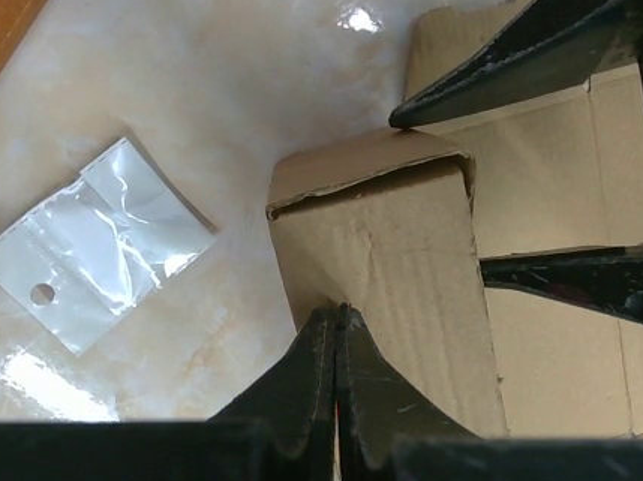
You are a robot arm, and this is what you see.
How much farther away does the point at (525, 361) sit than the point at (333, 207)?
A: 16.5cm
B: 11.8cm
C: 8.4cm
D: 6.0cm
B
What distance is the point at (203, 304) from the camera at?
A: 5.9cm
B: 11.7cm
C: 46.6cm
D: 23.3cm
D
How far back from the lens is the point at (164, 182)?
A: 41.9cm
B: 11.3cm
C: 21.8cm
C
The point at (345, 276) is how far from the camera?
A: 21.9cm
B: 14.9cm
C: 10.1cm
B
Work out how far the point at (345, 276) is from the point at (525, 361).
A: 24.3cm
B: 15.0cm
B
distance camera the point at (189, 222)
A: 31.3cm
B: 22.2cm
B
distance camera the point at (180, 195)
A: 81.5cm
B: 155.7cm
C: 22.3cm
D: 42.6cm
C
